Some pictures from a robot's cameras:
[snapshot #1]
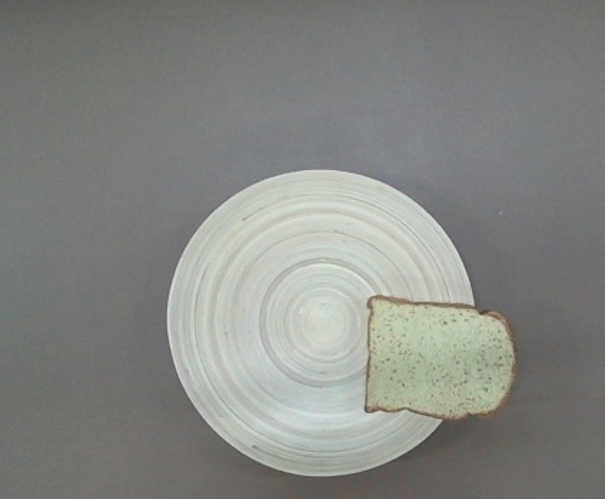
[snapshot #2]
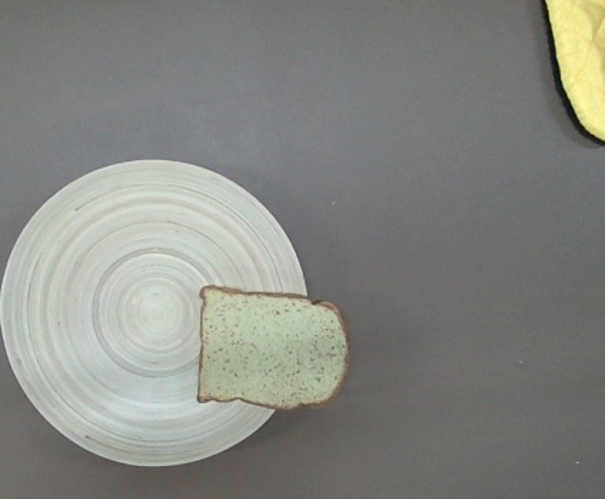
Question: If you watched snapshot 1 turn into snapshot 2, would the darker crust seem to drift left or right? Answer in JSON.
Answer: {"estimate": "left"}

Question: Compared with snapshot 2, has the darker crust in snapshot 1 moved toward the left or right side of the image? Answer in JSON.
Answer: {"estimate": "right"}

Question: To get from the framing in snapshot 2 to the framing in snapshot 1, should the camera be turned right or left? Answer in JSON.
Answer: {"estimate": "left"}

